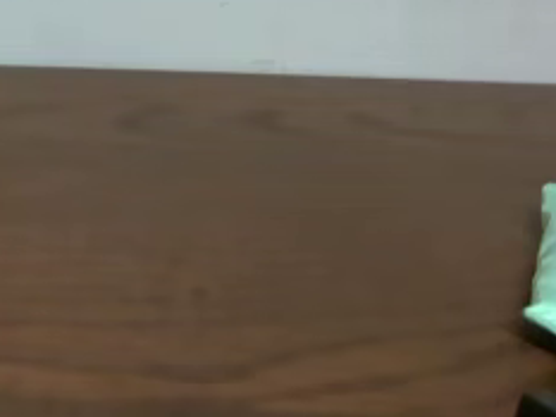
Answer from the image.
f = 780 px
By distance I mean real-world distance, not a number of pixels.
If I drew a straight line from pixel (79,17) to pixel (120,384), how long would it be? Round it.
0.33 m
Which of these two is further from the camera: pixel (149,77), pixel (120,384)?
pixel (149,77)
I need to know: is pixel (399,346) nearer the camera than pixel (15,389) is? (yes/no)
no
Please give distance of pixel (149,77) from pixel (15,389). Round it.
0.33 m
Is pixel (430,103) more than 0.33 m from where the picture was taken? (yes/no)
yes
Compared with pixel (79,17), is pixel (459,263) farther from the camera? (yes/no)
no
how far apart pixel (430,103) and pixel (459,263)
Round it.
0.20 m
